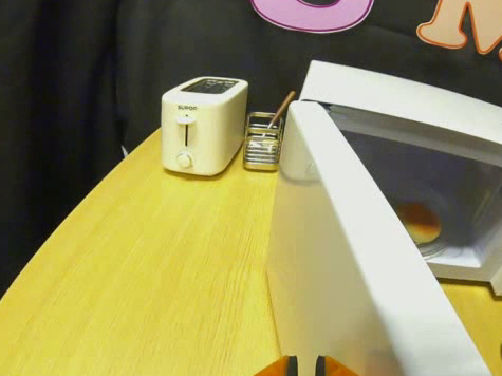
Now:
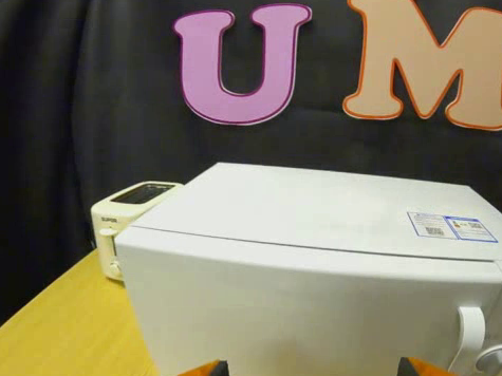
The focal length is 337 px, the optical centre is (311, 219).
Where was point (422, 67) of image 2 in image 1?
[488, 13]
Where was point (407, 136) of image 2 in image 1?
[460, 67]
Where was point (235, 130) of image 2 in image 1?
[303, 36]
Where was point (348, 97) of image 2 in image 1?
[422, 24]
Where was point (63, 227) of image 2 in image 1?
[95, 131]
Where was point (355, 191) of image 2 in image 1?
[454, 103]
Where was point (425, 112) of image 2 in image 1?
[483, 49]
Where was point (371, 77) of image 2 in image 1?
[445, 12]
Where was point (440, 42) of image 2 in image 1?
out of view
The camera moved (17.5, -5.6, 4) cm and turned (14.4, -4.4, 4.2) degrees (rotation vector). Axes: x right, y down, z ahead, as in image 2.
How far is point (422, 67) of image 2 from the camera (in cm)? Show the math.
Same point in image 1: (488, 13)
Lens distortion: too large to triangulate
Depth ≈ 57.6 cm
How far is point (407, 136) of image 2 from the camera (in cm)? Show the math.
Same point in image 1: (460, 67)
Lens distortion: too large to triangulate
Depth ≈ 64.6 cm
